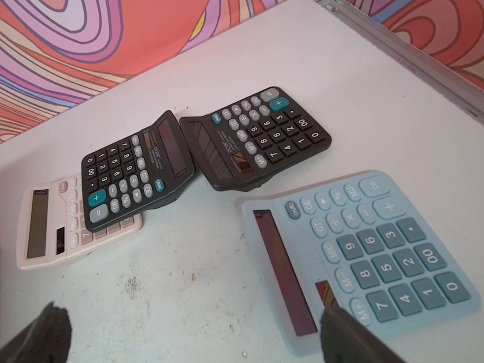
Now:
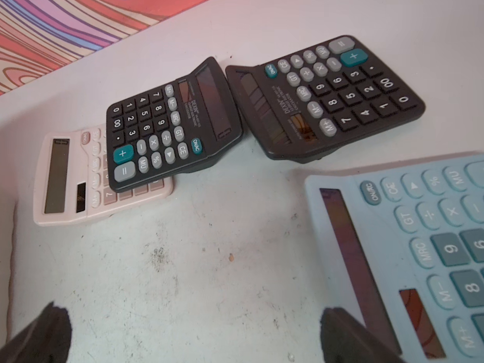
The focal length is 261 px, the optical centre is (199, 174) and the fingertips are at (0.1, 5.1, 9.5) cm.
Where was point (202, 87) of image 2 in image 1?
[162, 135]
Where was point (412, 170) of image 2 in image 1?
[322, 188]
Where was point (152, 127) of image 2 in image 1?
[121, 173]
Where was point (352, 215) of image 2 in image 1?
[280, 229]
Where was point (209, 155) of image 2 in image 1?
[170, 192]
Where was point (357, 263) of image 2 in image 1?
[283, 267]
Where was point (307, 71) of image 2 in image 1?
[244, 117]
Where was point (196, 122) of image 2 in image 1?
[158, 165]
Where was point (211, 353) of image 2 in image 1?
out of view
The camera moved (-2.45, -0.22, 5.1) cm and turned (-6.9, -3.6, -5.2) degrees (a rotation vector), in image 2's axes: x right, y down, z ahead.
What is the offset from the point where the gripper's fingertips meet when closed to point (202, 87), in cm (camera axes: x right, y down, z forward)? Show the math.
Match in image 1: (162, 135)
Lens distortion: small
Without the rotation = (162, 135) rotated by (6.9, 3.6, 5.2) degrees = (183, 100)
Parallax in x = 183 − 202 = -19 px
Pixels from centre = 183 − 199 = -16 px
Depth = (focal length × move right − pixels from centre × move ahead) ÷ parallax = (261 × (-2.45) − (-16) × 5.1) ÷ (-19) = (-639.45 − (-81.6)) ÷ (-19) = -557.85 ÷ (-19) = 29.4 cm
Right of the camera ≈ 0.3 cm
Down from the camera ≈ -9.2 cm
From the fingertips = (right, down, depth) − fingertips = (0.3, -9.2, 29.4) − (0.1, 5.1, 9.5) = (0.2, -14.3, 19.9) cm
Would the fingertips close on that exact spot? no
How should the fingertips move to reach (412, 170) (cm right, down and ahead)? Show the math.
Match in image 1: (322, 188)
Lens distortion: small
Without the rotation = (322, 188) rotated by (6.9, 3.6, 5.2) degrees = (342, 169)
Parallax in x = 342 − 412 = -70 px
Pixels from centre = 342 − 199 = 143 px
Depth = (focal length × move right − pixels from centre × move ahead) ÷ parallax = (261 × (-2.45) − 143 × 5.1) ÷ (-70) = (-639.45 − 729.3) ÷ (-70) = -1368.75 ÷ (-70) = 19.6 cm
Right of the camera = (x − centre x) × depth ÷ focal length = (412 − 199) × 19.6 ÷ 261 = 16.0 cm
Down from the camera = (y − centre y) × depth ÷ focal length = (170 − 174) × 19.6 ÷ 261 = -0.3 cm
From the fingertips = (right, down, depth) − fingertips = (16.0, -0.3, 19.6) − (0.1, 5.1, 9.5) = (15.9, -5.4, 10.1) cm
Would the fingertips close on that exact spot? no
